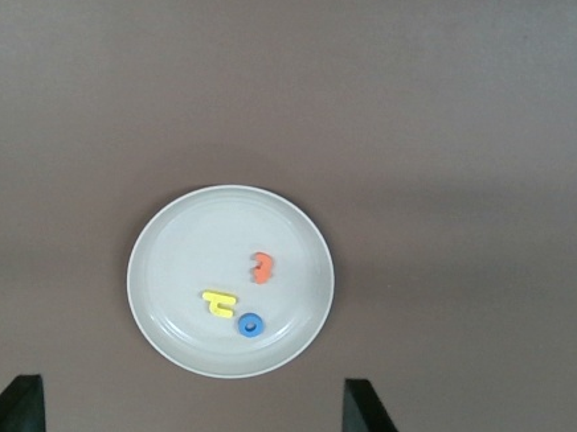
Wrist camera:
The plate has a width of 19.9 cm.
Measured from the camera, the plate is 51.0 cm away.
